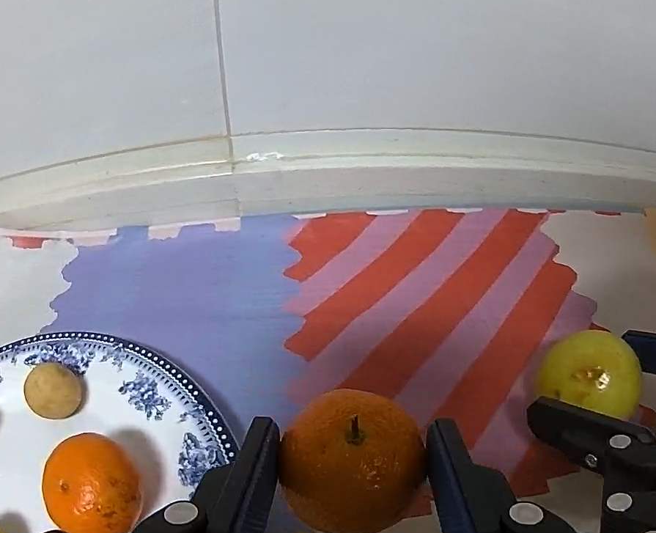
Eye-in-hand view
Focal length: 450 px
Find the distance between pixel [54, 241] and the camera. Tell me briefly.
27.5cm from the camera.
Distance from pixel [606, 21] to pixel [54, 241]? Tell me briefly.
Roughly 40.0cm in a straight line.
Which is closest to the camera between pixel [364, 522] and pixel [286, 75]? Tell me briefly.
That would be pixel [364, 522].
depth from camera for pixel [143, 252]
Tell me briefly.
About 27.2cm from the camera.
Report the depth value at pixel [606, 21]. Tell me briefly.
22.2cm or so.
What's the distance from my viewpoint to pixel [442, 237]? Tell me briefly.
I'd estimate 28.0cm.
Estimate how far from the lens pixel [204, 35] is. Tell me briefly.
Approximately 22.8cm.
